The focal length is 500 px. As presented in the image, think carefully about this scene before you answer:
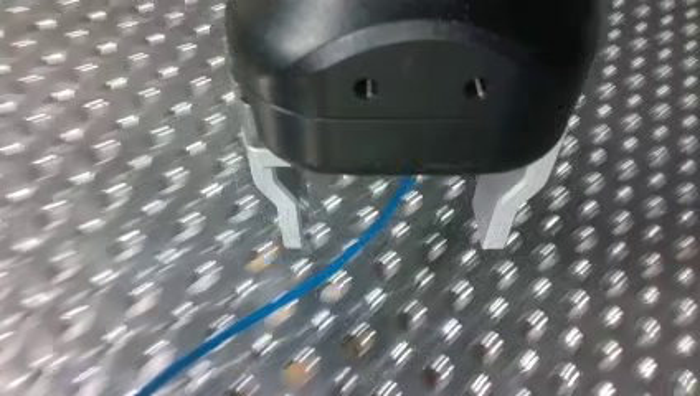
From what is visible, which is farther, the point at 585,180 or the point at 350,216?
the point at 585,180

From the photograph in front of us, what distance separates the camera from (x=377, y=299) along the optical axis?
175mm

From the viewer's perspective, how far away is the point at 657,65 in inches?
10.20

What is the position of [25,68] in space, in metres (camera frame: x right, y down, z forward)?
(-0.131, -0.058, 0.199)

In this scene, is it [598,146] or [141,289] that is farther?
[598,146]

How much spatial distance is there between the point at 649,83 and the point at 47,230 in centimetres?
27.3

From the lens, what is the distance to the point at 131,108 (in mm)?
198

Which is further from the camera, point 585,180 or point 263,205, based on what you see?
point 585,180

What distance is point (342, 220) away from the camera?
18.8 centimetres

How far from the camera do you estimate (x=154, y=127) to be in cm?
19.5

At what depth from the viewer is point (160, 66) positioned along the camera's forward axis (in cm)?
21.0

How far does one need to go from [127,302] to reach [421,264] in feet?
0.330

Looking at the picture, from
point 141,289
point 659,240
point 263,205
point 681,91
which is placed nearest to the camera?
point 141,289

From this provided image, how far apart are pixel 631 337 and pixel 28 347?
0.662ft

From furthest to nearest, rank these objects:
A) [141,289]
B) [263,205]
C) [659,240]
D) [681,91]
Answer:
1. [681,91]
2. [659,240]
3. [263,205]
4. [141,289]

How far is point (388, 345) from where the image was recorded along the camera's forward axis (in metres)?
0.168

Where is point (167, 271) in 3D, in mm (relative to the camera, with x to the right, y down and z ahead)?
(-63, 19, 169)

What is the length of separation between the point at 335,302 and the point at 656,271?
0.421 feet

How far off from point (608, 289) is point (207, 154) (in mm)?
162

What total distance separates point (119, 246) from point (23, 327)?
0.119 ft

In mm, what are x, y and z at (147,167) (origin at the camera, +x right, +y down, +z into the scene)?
(-77, -17, 186)

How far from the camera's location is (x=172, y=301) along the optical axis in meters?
0.164

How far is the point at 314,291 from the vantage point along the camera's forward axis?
6.82 inches
